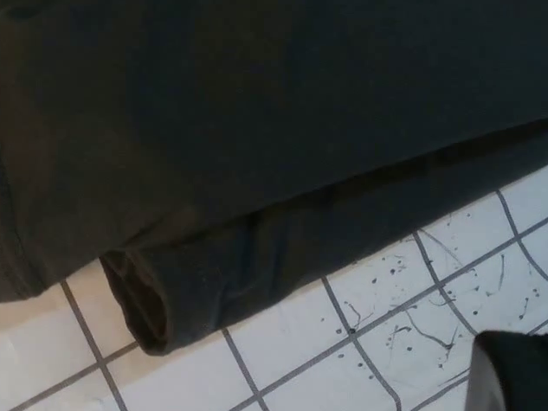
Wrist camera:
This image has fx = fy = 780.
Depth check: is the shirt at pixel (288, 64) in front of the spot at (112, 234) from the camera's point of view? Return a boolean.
False
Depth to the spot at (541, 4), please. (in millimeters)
329 millimeters
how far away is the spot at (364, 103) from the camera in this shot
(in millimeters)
288 millimeters
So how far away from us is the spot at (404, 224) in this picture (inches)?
12.5 inches
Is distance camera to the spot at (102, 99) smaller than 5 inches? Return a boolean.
False
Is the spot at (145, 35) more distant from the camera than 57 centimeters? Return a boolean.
False
